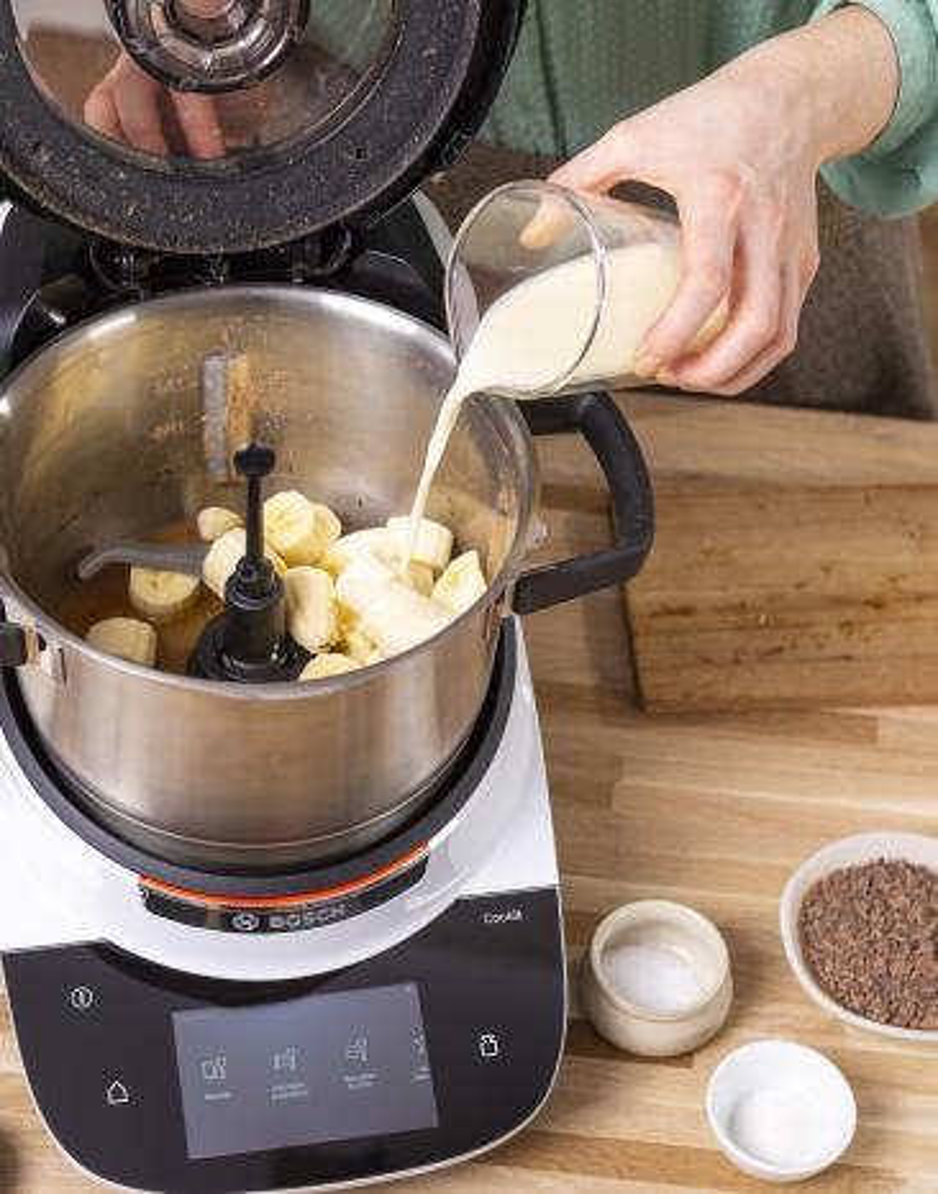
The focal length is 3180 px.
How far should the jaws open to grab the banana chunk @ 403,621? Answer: 0.1 ft
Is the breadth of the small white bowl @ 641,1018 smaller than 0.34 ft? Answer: yes
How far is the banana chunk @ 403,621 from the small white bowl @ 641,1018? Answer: 0.7 ft
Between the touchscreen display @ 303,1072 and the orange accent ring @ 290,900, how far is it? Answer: 0.3 ft
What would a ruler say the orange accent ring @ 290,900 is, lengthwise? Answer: 0.4 ft
